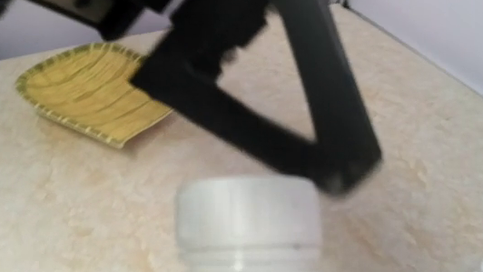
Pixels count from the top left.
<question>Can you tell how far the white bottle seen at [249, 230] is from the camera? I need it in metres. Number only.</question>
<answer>0.078</answer>
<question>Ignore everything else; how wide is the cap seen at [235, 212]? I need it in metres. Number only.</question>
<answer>0.012</answer>
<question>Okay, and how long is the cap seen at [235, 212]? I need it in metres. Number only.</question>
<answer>0.028</answer>
